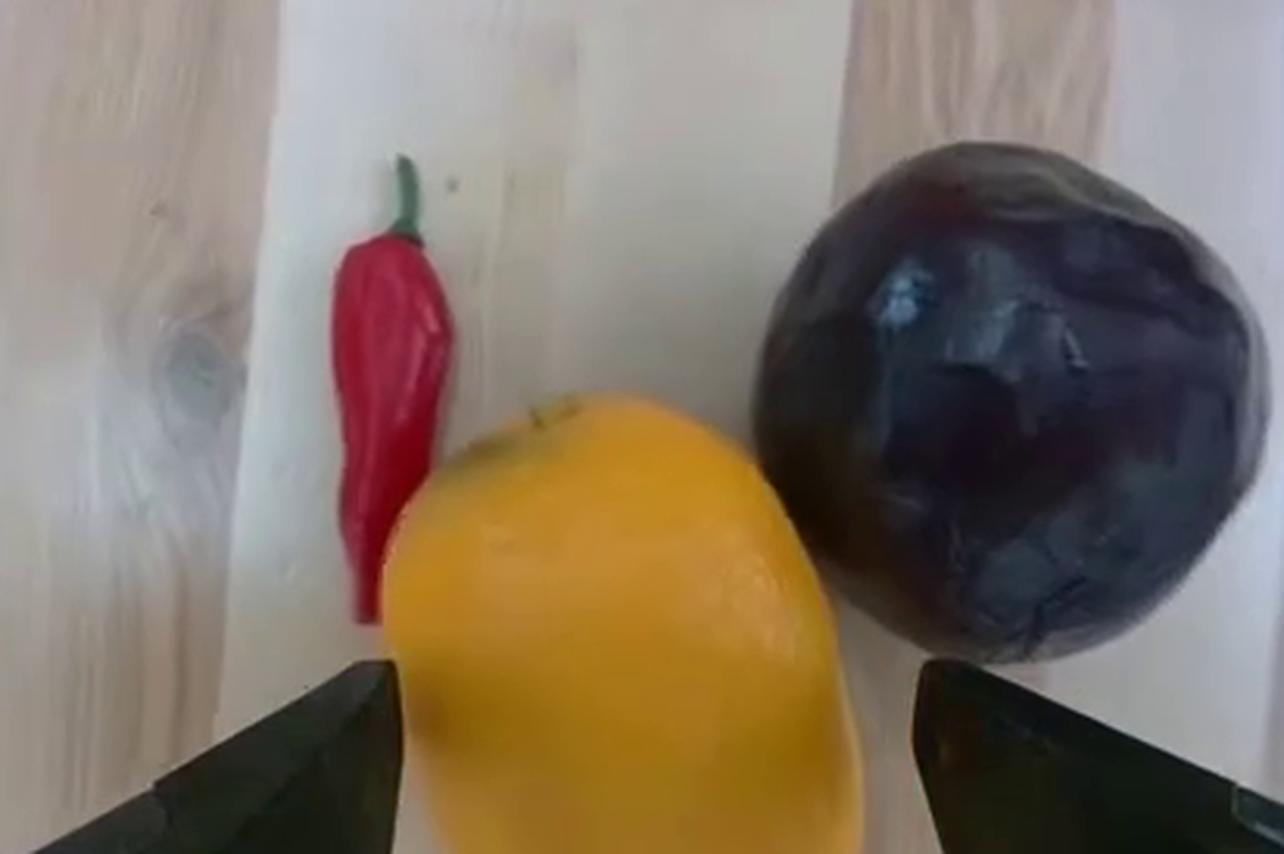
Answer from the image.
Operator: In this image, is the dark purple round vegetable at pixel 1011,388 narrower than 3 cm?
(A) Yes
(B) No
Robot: B
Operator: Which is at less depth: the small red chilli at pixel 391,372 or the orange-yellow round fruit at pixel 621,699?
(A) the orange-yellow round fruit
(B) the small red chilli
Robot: A
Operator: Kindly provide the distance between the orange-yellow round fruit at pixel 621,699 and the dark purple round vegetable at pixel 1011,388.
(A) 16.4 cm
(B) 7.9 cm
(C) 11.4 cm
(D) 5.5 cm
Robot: D
